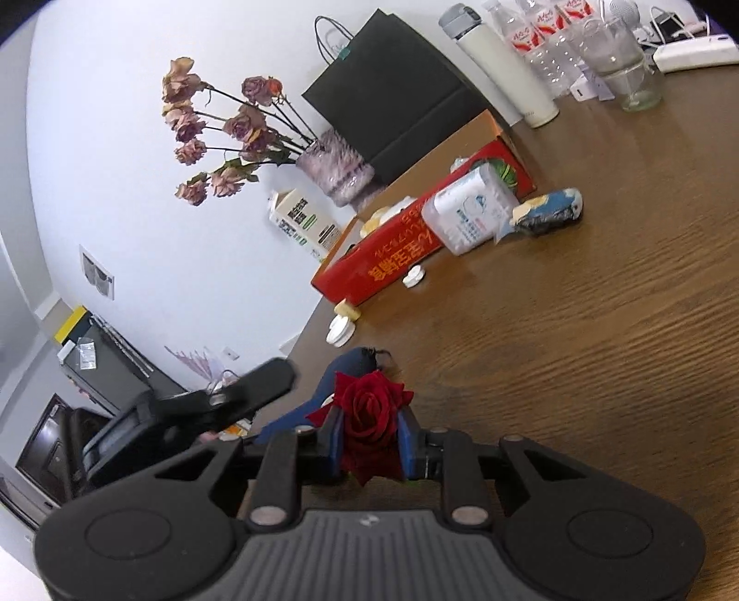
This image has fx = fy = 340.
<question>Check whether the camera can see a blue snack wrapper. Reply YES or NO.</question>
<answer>YES</answer>
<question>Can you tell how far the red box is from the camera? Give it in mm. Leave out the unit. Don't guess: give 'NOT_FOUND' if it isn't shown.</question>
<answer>402</answer>
